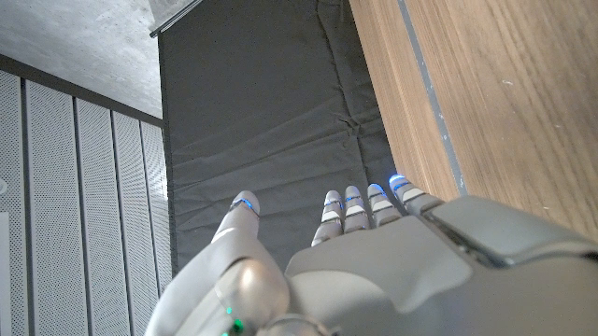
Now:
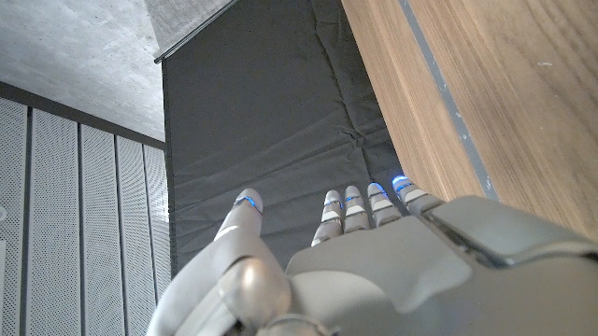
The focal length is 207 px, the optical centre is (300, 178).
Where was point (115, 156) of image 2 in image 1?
[112, 132]
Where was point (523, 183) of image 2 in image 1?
[487, 184]
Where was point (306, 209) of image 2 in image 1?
[302, 193]
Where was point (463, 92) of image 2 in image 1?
[446, 96]
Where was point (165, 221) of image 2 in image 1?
[164, 199]
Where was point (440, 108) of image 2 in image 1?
[427, 107]
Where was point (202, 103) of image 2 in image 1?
[200, 82]
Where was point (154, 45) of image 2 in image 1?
[149, 17]
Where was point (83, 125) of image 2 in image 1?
[78, 99]
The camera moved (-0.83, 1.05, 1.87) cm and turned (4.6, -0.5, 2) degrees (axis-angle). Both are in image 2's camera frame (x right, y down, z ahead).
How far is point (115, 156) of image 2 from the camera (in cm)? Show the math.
In image 1: (112, 132)
Lens distortion: small
Corrected for the turn = (112, 132) rotated by (-4.6, 0.5, -2) degrees = (117, 156)
Disparity in x = 117 - 115 = 2 px, too small to triangulate
Depth ≈ 146.8 cm
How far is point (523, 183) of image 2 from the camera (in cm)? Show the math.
In image 1: (487, 184)
Lens distortion: small
Corrected for the turn = (487, 184) rotated by (-4.6, 0.5, -2) degrees = (492, 194)
Disparity in x = 492 - 523 = -31 px
Pixels from centre = 492 - 300 = 192 px
Depth = (focal length * move right - pixels from centre * move ahead) / disparity = (207 * (-0.83) - 192 * 1.87) / (-31) = (-171.81 - 359.04) / (-31) = -530.85 / (-31) = 17.1 cm
